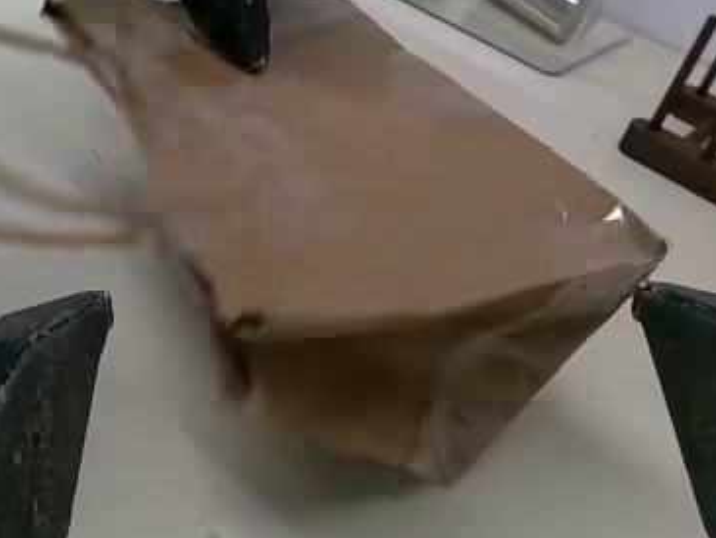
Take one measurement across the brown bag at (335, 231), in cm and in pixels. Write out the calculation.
Physical size ≈ 19.6 cm
Edges: (88, 49), (542, 383)
Apparent size = √((542 - 88)² + (383 - 49)²) = 564 px
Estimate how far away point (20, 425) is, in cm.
7.3
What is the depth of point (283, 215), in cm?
22.6
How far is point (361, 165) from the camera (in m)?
0.25
